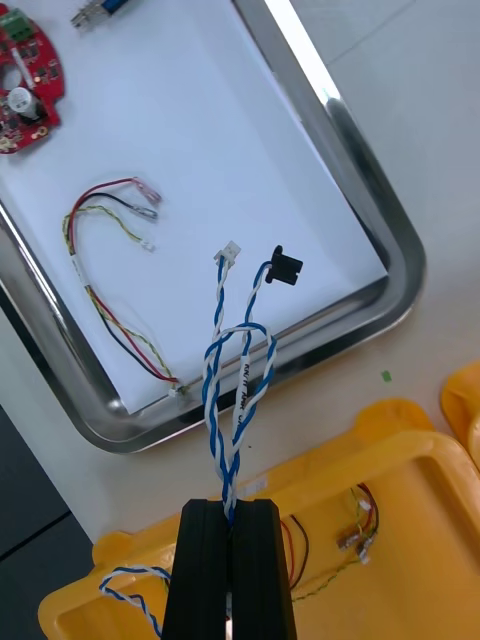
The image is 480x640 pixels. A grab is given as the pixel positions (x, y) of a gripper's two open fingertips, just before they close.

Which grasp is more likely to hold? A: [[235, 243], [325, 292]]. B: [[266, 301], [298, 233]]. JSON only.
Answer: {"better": "B", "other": "blocked"}

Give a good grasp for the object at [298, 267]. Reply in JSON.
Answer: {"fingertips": [[275, 298], [289, 235]]}

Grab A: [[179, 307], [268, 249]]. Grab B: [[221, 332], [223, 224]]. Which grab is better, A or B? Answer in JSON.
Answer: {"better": "B", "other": "blocked"}

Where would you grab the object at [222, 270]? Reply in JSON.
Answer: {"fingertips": [[206, 270], [248, 287]]}

